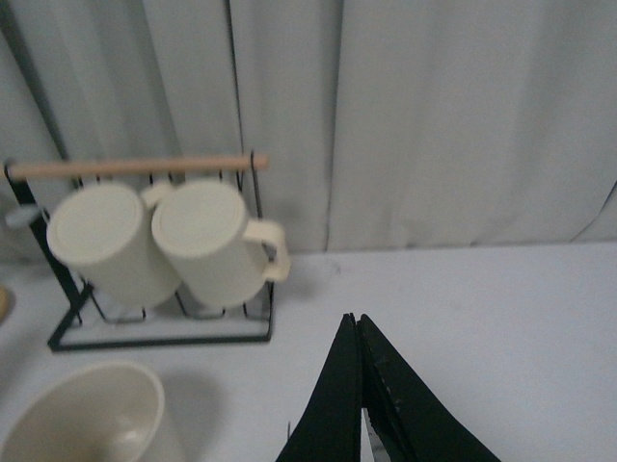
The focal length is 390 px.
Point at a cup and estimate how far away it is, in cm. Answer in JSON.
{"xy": [204, 231], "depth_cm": 28.7}
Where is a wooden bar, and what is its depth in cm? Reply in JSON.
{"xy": [215, 163], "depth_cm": 34.9}
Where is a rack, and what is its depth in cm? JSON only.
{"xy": [17, 173], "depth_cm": 33.4}
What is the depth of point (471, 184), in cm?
44.4
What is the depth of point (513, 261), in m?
0.500
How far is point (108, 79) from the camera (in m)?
0.341
